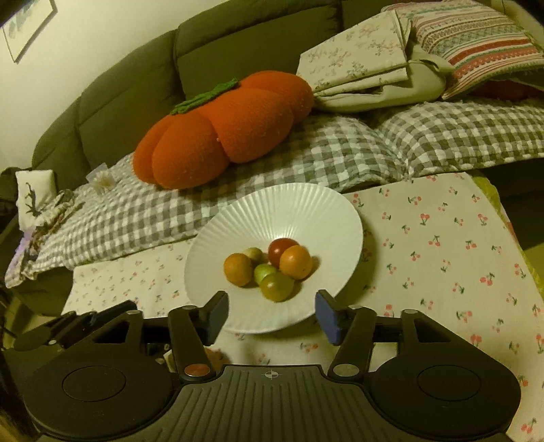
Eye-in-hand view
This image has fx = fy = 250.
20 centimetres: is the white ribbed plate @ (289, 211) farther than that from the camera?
yep
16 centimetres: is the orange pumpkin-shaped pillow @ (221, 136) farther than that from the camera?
yep
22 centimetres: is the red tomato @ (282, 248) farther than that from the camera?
yep
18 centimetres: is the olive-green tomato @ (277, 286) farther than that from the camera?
yep
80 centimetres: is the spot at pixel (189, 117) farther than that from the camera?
nope
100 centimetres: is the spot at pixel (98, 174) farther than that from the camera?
nope
